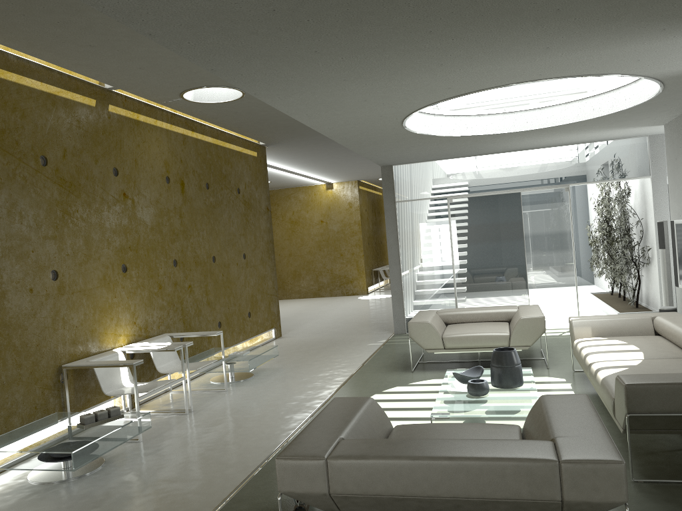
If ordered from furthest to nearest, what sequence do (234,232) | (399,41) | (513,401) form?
(234,232) > (513,401) > (399,41)

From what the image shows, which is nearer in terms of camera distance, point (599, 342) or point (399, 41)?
point (399, 41)

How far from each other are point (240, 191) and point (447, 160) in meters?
3.25

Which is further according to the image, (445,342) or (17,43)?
(445,342)

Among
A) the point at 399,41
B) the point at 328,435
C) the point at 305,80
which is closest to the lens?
the point at 328,435

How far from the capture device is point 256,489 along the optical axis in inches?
148

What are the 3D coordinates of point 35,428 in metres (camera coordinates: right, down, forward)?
(-2.34, 1.33, 4.53)

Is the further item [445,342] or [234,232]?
[234,232]

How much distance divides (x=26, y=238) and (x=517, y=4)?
4116 millimetres

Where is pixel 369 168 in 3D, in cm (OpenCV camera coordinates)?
(69, -213, 1447)

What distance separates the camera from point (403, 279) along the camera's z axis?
371 inches

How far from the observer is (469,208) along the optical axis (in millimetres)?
9086

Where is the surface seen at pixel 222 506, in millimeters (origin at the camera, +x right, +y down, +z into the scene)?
(-709, 1508, 3544)

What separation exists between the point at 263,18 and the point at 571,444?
8.22ft

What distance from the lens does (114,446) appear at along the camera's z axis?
14.1 ft

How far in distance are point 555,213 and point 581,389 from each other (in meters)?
3.96

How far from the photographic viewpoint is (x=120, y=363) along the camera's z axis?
195 inches

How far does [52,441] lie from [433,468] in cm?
295

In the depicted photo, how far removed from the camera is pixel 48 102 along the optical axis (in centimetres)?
525

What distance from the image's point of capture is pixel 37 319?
492 cm

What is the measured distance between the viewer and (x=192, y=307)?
740 centimetres

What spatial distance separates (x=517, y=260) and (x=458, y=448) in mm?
6759

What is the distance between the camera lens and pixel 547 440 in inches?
102
